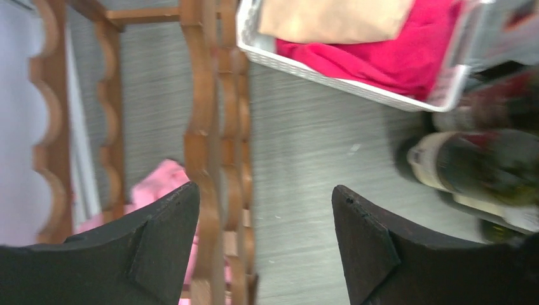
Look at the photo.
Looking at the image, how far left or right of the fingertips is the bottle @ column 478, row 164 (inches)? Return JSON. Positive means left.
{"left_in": -7.5}
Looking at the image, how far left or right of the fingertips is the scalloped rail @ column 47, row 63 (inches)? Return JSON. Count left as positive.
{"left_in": 9.6}
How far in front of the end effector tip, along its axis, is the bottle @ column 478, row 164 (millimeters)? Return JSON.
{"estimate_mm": 67}
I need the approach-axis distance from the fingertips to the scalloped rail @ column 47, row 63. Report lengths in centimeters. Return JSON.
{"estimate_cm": 18.8}
